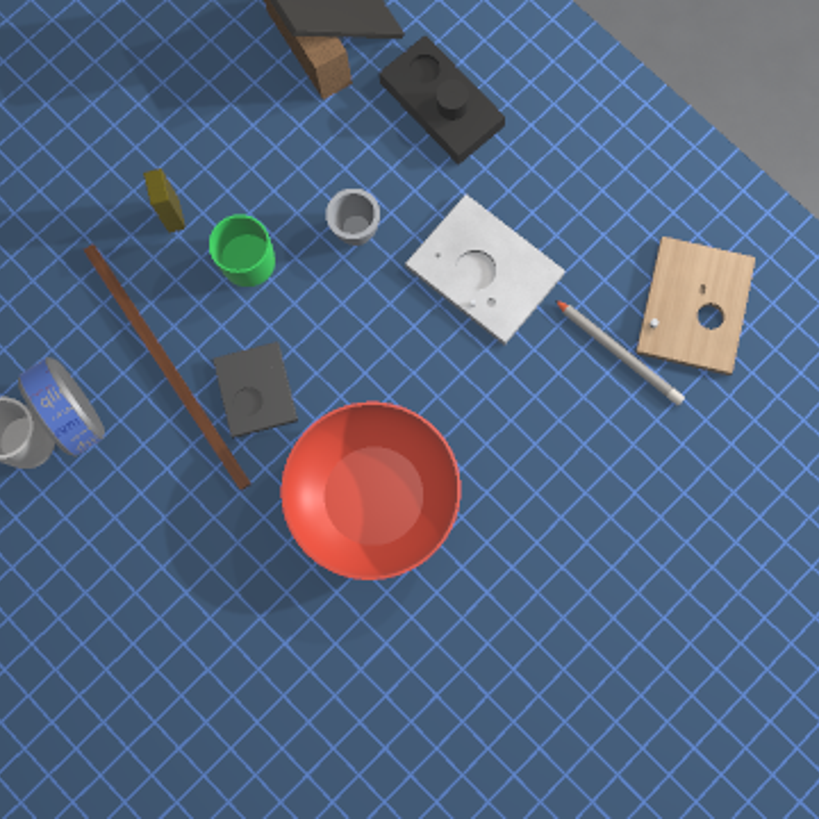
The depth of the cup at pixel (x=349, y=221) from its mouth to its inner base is 1.4 inches.
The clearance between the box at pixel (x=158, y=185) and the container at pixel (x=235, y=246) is 1.6 inches.
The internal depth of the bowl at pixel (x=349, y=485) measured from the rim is 1.5 inches.
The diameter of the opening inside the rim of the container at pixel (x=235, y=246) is 2.0 inches.
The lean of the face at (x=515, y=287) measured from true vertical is 90°.
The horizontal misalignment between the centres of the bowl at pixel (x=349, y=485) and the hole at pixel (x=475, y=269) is 9.0 inches.
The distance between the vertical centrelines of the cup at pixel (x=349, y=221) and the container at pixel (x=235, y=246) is 4.1 inches.
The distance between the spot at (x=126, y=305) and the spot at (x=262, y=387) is 5.9 inches.
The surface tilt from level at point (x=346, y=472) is 1°.
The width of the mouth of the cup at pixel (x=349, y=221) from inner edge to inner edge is 1.5 inches.
